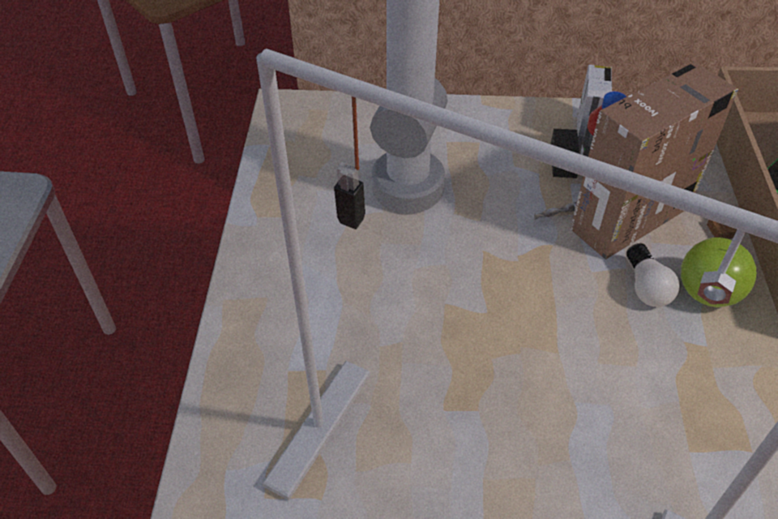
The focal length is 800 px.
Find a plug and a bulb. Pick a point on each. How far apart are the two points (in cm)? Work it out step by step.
Plug: pixel (349, 196), depth ≈ 51.3 cm
Bulb: pixel (651, 277), depth ≈ 89.4 cm
Difference across the image ≈ 32.5 cm
Depth difference = 89.4 − 51.3 = 38.1 cm
Straight-line distance = √(difference across the image² + depth difference²) = √(32.5² + 38.1²) = 50.1 cm
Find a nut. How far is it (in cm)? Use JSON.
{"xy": [713, 293], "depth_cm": 42.5}
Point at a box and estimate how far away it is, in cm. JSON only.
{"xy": [653, 147], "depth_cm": 84.7}
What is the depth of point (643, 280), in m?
0.899
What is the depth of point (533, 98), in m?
1.168
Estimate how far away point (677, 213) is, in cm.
101.0
